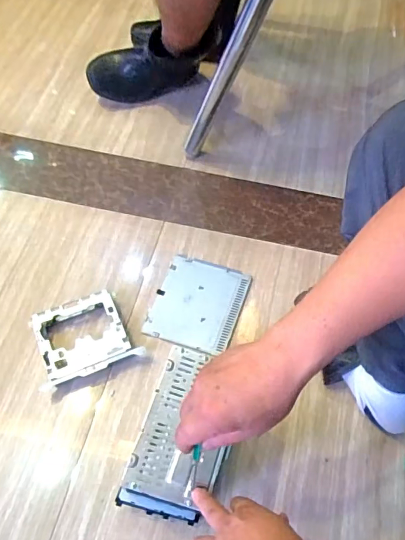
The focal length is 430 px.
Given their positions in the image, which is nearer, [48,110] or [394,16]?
[48,110]

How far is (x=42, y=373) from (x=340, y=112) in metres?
0.913

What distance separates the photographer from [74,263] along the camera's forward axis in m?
0.876

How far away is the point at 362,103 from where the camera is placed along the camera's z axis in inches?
45.81

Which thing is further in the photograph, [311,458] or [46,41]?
[46,41]

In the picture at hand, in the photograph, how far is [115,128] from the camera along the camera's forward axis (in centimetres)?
108.9

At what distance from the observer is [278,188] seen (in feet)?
3.220

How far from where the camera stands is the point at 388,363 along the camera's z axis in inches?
21.70

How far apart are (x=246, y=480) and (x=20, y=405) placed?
392 millimetres

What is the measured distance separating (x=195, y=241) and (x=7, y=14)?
88.4cm

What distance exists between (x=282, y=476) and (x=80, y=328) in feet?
1.422

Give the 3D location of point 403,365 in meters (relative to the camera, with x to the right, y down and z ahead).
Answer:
(0.269, 0.129, 0.541)

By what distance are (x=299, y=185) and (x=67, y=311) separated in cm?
56.1

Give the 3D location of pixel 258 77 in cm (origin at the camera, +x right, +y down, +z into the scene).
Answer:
(14.6, -46.4, 115.3)

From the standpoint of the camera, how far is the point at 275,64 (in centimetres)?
122.9

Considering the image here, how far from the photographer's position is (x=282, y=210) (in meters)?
0.942

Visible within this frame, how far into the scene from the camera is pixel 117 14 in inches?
51.80

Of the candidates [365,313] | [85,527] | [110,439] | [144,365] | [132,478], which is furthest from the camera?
[144,365]

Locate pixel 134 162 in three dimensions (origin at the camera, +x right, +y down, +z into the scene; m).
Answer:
(-0.145, -0.225, 1.022)

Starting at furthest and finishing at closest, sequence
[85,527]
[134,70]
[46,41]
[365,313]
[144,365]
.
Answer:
[46,41] → [134,70] → [144,365] → [85,527] → [365,313]

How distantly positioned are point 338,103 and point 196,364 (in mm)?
869

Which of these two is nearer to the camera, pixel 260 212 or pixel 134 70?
pixel 260 212

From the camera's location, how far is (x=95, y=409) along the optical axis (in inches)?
28.05
